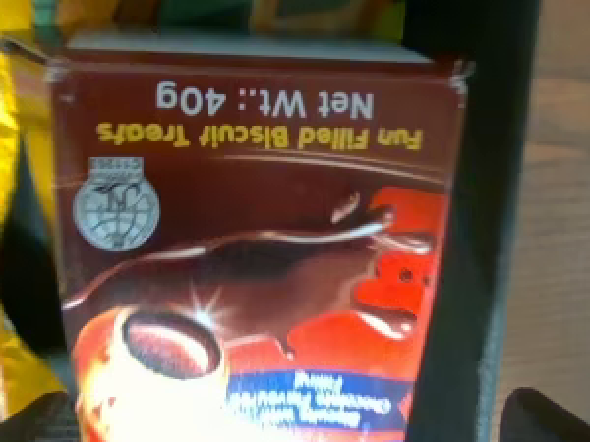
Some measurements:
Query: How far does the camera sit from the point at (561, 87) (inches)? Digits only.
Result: 7.5
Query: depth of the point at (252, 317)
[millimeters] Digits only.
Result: 95
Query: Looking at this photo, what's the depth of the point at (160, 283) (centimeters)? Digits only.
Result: 9.0
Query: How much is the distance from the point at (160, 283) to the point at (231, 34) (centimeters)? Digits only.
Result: 4.8
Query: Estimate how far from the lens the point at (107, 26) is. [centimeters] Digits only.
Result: 11.3
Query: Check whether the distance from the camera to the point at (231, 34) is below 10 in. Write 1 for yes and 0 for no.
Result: 1
